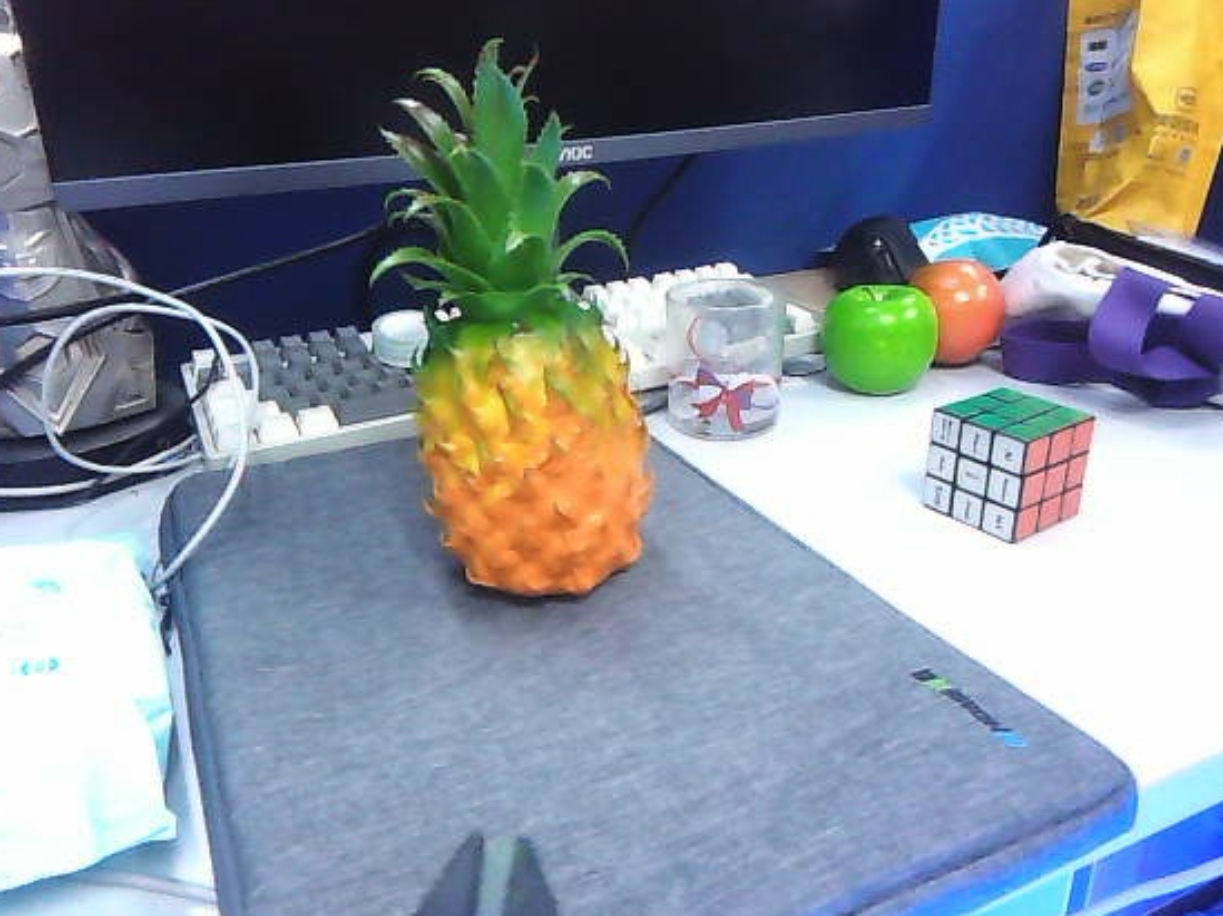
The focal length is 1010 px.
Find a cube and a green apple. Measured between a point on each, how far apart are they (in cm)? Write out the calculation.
Cube: pixel (1005, 471), depth ~ 51.3 cm
Green apple: pixel (881, 326), depth ~ 69.4 cm
Gap in the image plane ~ 9.6 cm
Depth gap = 69.4 - 51.3 = 18.1 cm
Straight-line distance = sqrt(gap in the image plane**2 + depth gap**2) = sqrt(9.6**2 + 18.1**2) = 20.5 cm
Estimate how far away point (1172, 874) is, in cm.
38.8
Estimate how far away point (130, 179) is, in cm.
55.9
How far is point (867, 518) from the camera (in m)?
0.551
